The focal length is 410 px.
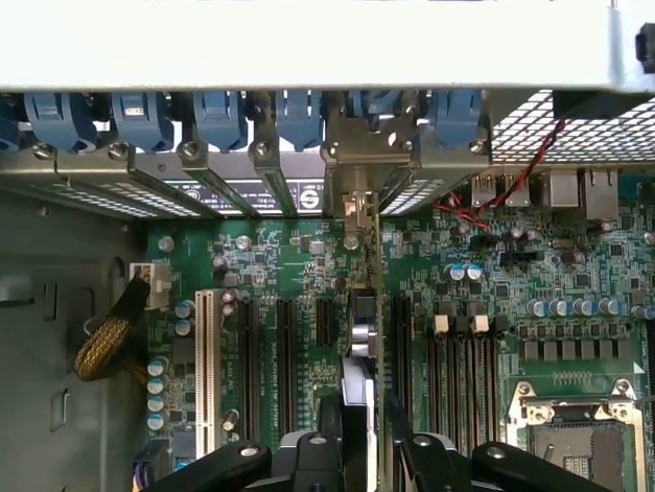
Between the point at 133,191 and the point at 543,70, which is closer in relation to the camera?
the point at 543,70

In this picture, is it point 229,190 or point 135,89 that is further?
point 229,190

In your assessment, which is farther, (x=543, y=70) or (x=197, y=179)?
(x=197, y=179)

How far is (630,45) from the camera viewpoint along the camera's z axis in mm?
78

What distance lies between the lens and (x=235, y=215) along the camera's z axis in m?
0.220

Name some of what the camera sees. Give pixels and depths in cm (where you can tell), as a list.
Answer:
- board (287,256): 22.5 cm
- card (357,371)
- metal bracket (355,168): 12.0 cm

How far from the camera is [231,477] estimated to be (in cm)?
8.2

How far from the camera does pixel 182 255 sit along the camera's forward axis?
0.732 feet

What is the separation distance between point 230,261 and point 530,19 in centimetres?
18.1

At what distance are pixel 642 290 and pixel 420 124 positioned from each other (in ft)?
0.648

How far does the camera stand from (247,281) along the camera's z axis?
0.222 metres

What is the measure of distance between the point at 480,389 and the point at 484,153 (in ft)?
0.493

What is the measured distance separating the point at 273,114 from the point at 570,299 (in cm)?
20.0

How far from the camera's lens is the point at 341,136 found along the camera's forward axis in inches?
4.50

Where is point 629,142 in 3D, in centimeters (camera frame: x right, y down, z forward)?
(12.1, -4.2, 16.4)

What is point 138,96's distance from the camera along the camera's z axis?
9.9 centimetres

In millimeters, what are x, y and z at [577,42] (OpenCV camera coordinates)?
(47, -38, 76)

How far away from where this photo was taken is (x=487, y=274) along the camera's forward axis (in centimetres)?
22.6
